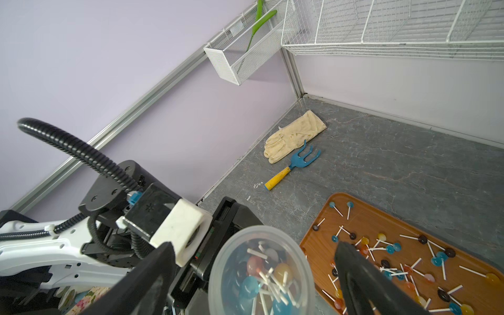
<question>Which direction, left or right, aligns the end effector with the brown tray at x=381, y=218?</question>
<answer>right</answer>
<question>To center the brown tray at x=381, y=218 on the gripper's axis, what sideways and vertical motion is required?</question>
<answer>11.6 inches to the right / 8.7 inches down</answer>
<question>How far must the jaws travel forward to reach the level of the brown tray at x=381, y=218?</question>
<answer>~9.6 inches</answer>
